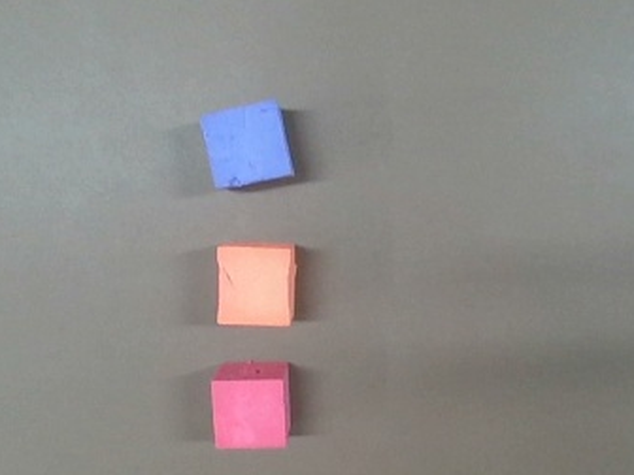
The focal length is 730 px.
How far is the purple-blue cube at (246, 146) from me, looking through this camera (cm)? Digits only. 57.2
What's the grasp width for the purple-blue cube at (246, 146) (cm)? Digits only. 6.5
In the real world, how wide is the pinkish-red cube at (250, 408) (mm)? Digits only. 66
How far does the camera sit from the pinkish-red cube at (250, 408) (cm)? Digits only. 60.8
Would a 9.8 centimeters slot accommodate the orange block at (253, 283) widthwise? Yes.
